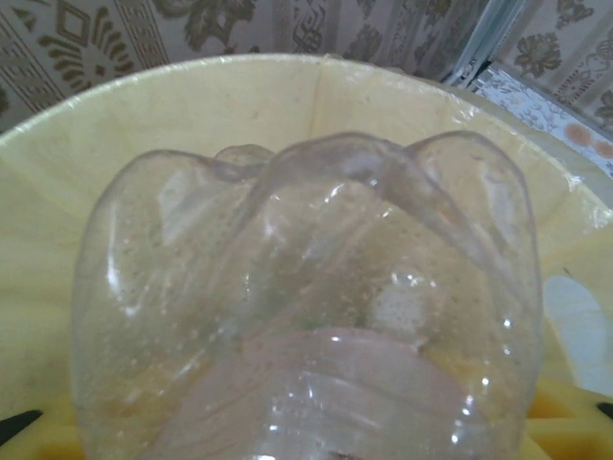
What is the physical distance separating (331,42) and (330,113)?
0.152 m

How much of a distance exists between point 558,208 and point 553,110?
50.8 cm

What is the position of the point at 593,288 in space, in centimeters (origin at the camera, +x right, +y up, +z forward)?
(10.9, -2.2, 14.2)

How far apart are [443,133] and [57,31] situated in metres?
0.159

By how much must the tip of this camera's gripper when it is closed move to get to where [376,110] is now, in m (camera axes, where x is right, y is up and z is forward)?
(0.028, 0.087, 0.069)

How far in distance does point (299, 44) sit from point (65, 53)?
0.158 meters

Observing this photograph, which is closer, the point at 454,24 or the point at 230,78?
the point at 230,78

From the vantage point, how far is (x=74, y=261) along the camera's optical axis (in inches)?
6.96

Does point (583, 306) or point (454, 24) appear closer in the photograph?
point (583, 306)

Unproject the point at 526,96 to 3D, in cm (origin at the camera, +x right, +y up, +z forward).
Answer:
(32.3, 20.0, 55.1)

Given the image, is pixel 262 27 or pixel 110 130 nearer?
pixel 110 130

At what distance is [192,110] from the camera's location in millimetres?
162

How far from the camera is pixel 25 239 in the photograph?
0.151 metres

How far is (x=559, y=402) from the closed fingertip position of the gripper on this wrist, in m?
0.051

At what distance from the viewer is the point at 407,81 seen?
0.488 ft

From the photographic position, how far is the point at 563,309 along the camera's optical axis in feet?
0.516

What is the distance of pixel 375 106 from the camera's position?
0.531ft

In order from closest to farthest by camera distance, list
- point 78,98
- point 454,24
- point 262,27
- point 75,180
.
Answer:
1. point 78,98
2. point 75,180
3. point 262,27
4. point 454,24

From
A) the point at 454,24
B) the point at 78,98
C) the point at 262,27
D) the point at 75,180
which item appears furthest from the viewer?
the point at 454,24

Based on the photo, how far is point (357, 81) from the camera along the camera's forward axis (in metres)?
0.157

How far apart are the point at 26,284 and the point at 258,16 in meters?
0.185

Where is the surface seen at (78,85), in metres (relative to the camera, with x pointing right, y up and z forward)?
(-0.104, 0.065, 0.166)

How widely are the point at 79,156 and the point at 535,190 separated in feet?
0.597

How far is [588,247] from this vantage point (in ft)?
0.452

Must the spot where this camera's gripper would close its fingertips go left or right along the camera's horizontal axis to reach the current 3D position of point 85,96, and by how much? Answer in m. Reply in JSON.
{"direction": "left", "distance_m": 0.084}

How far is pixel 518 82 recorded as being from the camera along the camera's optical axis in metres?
0.561

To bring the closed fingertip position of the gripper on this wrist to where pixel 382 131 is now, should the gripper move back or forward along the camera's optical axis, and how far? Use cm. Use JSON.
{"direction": "forward", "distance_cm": 7.5}
